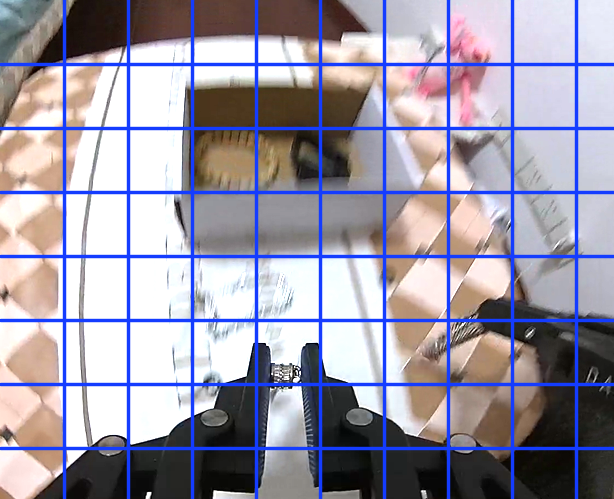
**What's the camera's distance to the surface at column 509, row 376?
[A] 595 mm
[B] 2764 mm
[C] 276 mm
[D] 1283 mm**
C

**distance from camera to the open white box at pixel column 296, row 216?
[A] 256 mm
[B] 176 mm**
A

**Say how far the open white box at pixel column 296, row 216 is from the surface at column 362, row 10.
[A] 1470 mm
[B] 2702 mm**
A

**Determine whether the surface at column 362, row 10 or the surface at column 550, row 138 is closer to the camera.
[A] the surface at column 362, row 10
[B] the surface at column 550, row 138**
B

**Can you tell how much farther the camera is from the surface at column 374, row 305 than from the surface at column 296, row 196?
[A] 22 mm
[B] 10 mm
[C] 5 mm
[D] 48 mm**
D

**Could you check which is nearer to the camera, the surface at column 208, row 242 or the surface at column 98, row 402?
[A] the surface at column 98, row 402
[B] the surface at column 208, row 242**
A

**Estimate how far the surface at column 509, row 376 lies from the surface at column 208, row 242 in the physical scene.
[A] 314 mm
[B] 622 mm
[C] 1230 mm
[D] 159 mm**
A

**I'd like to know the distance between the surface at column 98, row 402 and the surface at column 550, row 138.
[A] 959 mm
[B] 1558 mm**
A

